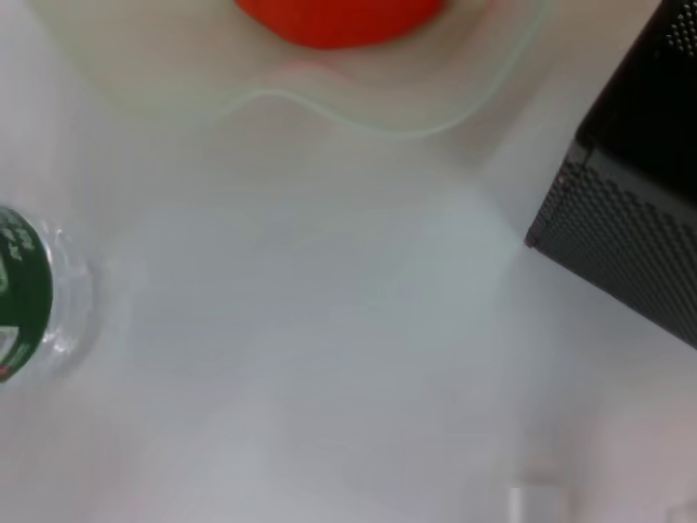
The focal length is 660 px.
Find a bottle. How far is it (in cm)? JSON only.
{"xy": [47, 286], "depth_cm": 19.1}
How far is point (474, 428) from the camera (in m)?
0.198
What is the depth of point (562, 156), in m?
0.203
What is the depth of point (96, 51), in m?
0.236
